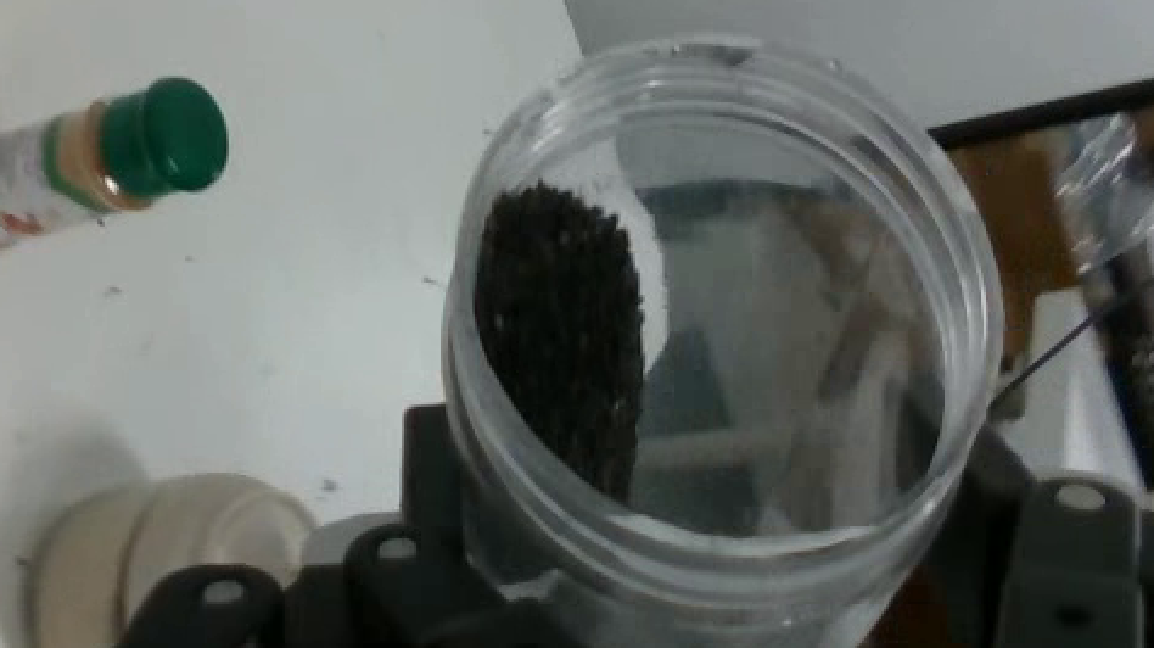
How must the green cap near (161, 135) translate in the camera frame (left/right, up/down, forward/back) to arrive where the spice bottle near (103, 159) is?
Left 2.0cm; down 0.7cm; forward 0.9cm.

Does the green cap near (161, 135) have a width below 8cm?
A) Yes
B) No
A)

